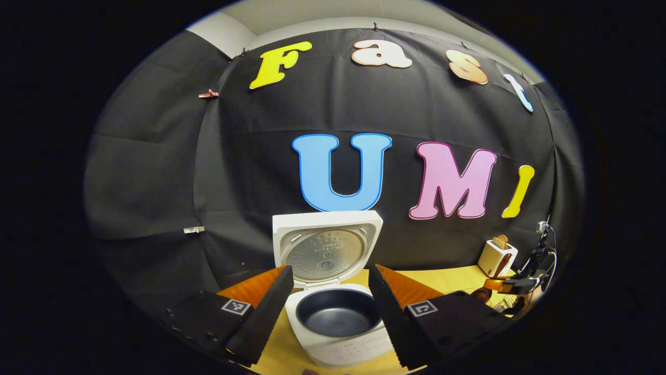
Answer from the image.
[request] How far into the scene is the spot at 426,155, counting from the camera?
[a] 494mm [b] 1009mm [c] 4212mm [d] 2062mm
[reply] a
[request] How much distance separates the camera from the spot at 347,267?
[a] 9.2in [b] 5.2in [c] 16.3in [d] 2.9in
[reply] c
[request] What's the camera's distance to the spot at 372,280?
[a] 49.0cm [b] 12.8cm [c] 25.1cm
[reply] b
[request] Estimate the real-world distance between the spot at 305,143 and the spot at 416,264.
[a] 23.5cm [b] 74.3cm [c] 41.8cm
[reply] b
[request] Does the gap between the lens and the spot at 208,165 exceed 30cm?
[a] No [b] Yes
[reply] b
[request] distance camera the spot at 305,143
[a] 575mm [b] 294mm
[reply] a
